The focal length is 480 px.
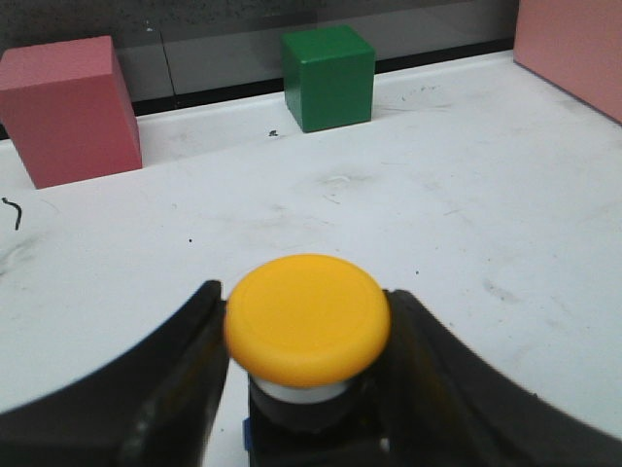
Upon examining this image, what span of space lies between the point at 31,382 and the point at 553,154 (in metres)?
0.287

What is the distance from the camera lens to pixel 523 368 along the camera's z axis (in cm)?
17.8

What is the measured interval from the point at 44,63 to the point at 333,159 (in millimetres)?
170

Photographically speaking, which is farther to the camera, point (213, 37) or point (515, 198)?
point (213, 37)

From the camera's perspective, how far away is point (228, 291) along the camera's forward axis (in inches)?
8.35

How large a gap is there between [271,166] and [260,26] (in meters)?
0.111

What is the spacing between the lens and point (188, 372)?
0.084 metres

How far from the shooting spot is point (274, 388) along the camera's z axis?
99 millimetres

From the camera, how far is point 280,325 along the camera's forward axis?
100 millimetres

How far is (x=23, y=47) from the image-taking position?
0.965 feet

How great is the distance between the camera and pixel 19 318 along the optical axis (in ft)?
0.672

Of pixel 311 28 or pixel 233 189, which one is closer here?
pixel 233 189

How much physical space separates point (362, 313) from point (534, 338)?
11.7 cm

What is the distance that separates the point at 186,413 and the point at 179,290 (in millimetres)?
136

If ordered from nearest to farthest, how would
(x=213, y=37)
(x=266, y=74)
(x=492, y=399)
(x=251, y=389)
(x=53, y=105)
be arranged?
(x=492, y=399) < (x=251, y=389) < (x=53, y=105) < (x=213, y=37) < (x=266, y=74)

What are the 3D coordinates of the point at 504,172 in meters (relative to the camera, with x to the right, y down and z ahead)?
(0.110, -0.022, 0.274)

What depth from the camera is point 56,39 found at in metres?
0.297

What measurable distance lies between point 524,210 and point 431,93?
5.39 inches

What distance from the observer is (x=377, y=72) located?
388 millimetres

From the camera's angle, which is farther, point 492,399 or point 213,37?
point 213,37

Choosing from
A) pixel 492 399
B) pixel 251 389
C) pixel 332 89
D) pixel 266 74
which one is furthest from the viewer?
pixel 266 74

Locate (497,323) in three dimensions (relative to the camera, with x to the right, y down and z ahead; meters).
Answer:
(0.075, 0.045, 0.194)

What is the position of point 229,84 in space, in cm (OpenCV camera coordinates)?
(-6.1, -9.5, 35.7)
